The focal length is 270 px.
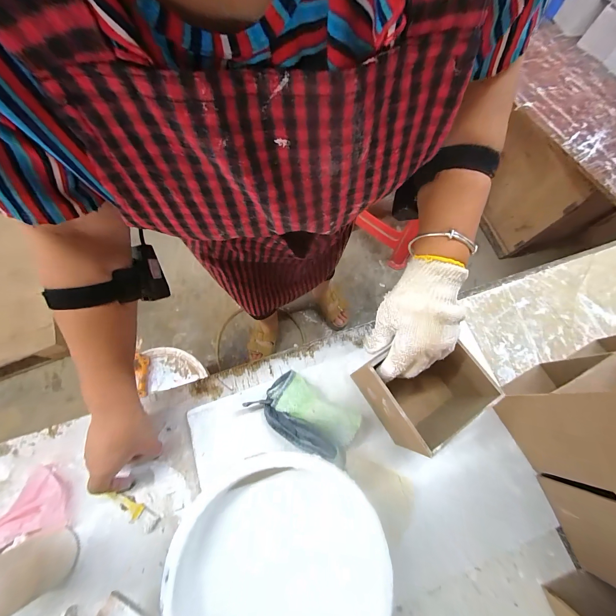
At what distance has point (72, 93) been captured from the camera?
0.431 feet

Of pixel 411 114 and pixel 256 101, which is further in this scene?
pixel 411 114

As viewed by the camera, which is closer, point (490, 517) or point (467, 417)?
point (467, 417)

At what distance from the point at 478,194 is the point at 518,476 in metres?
0.378

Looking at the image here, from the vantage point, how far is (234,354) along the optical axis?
1.111 m

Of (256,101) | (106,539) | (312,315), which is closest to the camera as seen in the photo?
(256,101)

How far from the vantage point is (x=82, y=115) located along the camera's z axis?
0.141 meters

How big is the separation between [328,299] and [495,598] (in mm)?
875

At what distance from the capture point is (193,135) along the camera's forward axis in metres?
0.152

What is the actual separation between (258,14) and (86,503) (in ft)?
1.732

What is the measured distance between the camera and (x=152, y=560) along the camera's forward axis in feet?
1.119

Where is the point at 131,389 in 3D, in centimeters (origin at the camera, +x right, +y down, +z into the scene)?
(-19.9, 9.2, 30.8)

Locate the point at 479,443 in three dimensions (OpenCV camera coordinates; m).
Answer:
(0.240, 0.191, 0.383)

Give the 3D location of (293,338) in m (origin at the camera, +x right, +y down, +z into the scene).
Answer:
(-0.061, 0.129, 1.148)

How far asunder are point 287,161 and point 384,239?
104.8 cm

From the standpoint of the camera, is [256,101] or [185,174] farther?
[185,174]

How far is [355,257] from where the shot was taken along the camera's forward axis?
1.261 metres

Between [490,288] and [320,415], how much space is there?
38.1 cm

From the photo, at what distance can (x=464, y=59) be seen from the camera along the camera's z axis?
0.512 feet

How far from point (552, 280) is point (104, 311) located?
678 mm

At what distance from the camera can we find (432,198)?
0.281 m

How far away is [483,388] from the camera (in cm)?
32.8

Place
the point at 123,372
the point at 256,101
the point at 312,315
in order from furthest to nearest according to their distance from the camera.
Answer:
1. the point at 312,315
2. the point at 123,372
3. the point at 256,101
